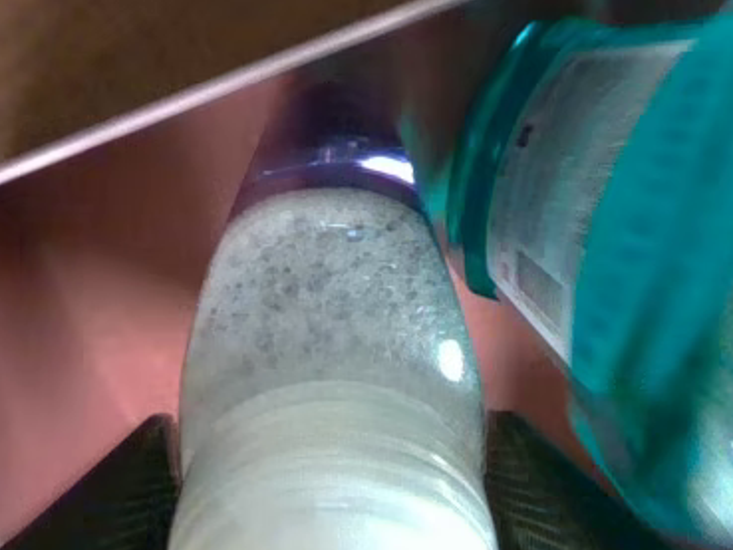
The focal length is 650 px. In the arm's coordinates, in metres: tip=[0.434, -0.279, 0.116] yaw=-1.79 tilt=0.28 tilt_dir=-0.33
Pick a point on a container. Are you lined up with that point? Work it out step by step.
Container: pixel (706, 199)
Spot straight below the gripper: (326, 257)
Gap right in the image: about 0.046 m
Gap up in the image: about 0.039 m
Image right, in the arm's axes = (cos(yaw), sin(yaw)) = (cos(-1.79), sin(-1.79)) = (-0.217, -0.976)
Image up, in the arm's axes = (-sin(yaw), cos(yaw)) = (0.976, -0.217)
Move = gap right * image right + gap up * image up = 0.046 * (-0.217, -0.976) + 0.039 * (0.976, -0.217) = (0.028, -0.053) m
Target = tip + move = (0.434, -0.279) + (0.028, -0.053) = (0.462, -0.332) m
Length of the move = sqrt(0.028^2 + (-0.053)^2) = 0.060 m
Lined up (within 0.02 m)? 0.060 >= 0.02, so no
